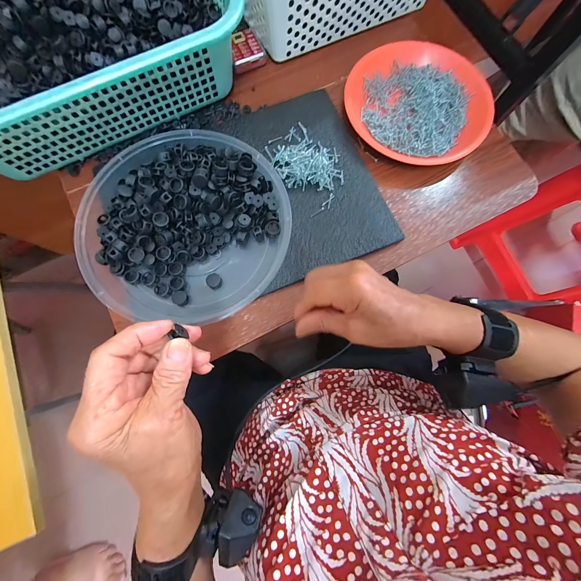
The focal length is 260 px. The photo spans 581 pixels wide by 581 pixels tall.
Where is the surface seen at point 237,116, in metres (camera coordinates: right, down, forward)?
(-0.076, -0.249, 0.368)

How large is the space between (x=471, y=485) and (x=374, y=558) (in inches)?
3.27

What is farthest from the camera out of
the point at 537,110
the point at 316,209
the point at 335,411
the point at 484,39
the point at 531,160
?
the point at 531,160

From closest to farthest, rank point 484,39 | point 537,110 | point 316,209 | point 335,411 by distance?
point 335,411 < point 316,209 < point 484,39 < point 537,110

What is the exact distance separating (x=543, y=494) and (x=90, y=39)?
593mm

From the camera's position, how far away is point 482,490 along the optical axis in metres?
0.178

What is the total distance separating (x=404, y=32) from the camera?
0.416 metres

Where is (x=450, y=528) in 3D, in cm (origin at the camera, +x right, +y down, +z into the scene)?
(10.5, 15.6, 16.8)

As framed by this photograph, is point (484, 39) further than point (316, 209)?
Yes

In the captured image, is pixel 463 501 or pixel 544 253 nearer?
pixel 463 501

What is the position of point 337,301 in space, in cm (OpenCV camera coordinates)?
(3.8, 0.9, 20.6)

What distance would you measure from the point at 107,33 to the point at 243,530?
21.04 inches

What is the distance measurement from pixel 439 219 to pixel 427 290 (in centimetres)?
57.2

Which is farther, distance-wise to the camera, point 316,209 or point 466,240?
point 466,240

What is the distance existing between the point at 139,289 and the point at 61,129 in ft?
0.669

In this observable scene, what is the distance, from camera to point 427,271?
0.854 m

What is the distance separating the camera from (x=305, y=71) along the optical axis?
0.396 m

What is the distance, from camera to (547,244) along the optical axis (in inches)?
33.26

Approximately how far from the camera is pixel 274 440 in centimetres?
28.4

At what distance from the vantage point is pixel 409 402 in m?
0.279

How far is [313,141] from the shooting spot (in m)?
0.348

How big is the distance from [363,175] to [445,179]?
118 mm

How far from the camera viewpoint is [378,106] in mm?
365
